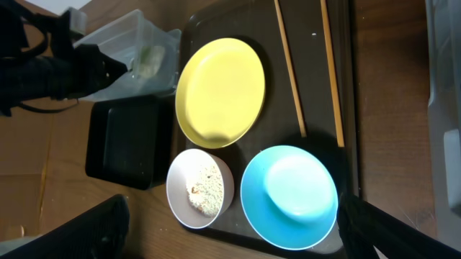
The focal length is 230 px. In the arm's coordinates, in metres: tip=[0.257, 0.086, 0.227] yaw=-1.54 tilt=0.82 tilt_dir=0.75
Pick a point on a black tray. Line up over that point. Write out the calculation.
Black tray: pixel (240, 19)
Where the gripper would land: (333, 183)
Error right in the image ≈ -0.136 m
Error up in the image ≈ 0.262 m
Image right, in the arm's axes = (cos(yaw), sin(yaw)) = (cos(-1.54), sin(-1.54)) = (0.031, -1.000)
Image up, in the arm's axes = (-sin(yaw), cos(yaw)) = (1.000, 0.031)
Move = error right × image right + error up × image up = -0.136 × (0.031, -1.000) + 0.262 × (1.000, 0.031) = (0.258, 0.144) m
Target = tip + move = (0.257, 0.086) + (0.258, 0.144) = (0.515, 0.230) m
Distance to move = √(0.258² + 0.144²) = 0.295 m
Lined up already (within 0.02 m)? 0.295 ≥ 0.02, so no
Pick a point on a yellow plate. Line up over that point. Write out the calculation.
Yellow plate: pixel (220, 93)
Where the gripper would land: (333, 183)
Error right in the image ≈ -0.181 m
Error up in the image ≈ 0.141 m
Image right, in the arm's axes = (cos(yaw), sin(yaw)) = (cos(-1.54), sin(-1.54)) = (0.031, -1.000)
Image up, in the arm's axes = (-sin(yaw), cos(yaw)) = (1.000, 0.031)
Move = error right × image right + error up × image up = -0.181 × (0.031, -1.000) + 0.141 × (1.000, 0.031) = (0.135, 0.185) m
Target = tip + move = (0.257, 0.086) + (0.135, 0.185) = (0.392, 0.271) m
Distance to move = √(0.135² + 0.185²) = 0.229 m
Lined up already (within 0.02 m)? 0.229 ≥ 0.02, so no
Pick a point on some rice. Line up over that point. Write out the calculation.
Rice: pixel (204, 182)
Where the gripper would land: (333, 183)
Error right in the image ≈ -0.205 m
Error up in the image ≈ -0.011 m
Image right, in the arm's axes = (cos(yaw), sin(yaw)) = (cos(-1.54), sin(-1.54)) = (0.031, -1.000)
Image up, in the arm's axes = (-sin(yaw), cos(yaw)) = (1.000, 0.031)
Move = error right × image right + error up × image up = -0.205 × (0.031, -1.000) + (-0.011) × (1.000, 0.031) = (-0.017, 0.205) m
Target = tip + move = (0.257, 0.086) + (-0.017, 0.205) = (0.240, 0.291) m
Distance to move = √((-0.017)² + 0.205²) = 0.206 m
Lined up already (within 0.02 m)? 0.206 ≥ 0.02, so no
